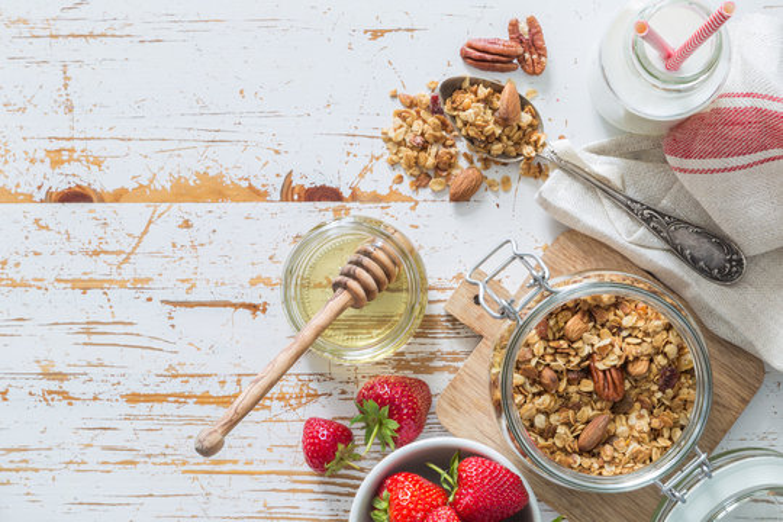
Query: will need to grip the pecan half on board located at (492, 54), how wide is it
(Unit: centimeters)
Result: About 1.8 centimeters, judging by the image.
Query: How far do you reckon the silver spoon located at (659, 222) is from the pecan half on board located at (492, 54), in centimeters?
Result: I'd say 13.4 centimeters.
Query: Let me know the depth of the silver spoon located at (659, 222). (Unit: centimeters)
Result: Roughly 61.7 centimeters from the viewpoint.
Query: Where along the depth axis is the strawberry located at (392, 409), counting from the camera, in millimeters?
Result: Estimated at 628 millimeters.
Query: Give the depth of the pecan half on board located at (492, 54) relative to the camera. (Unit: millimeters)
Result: About 644 millimeters from the camera.
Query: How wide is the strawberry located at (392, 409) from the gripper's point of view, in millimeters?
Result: I'd put it at 41 millimeters.
